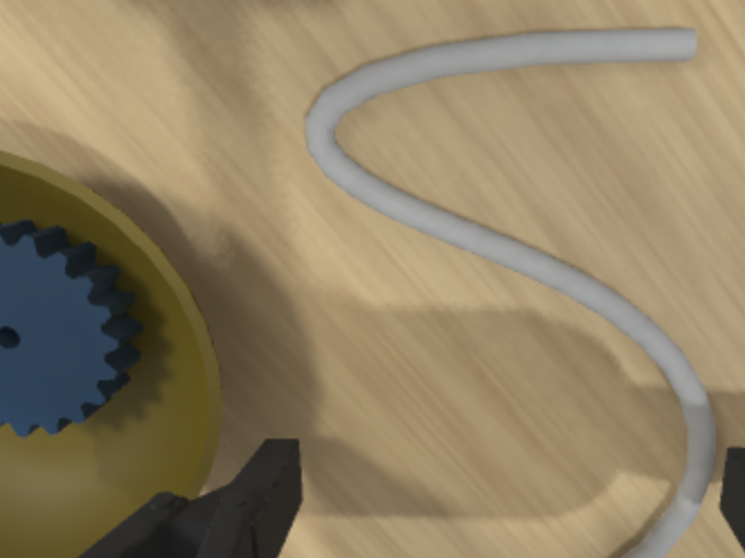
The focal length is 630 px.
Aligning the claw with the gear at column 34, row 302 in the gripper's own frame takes 11 centimetres to the left and 5 centimetres up.
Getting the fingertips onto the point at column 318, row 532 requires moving 5 centimetres to the left, 3 centimetres down and 1 centimetre forward.
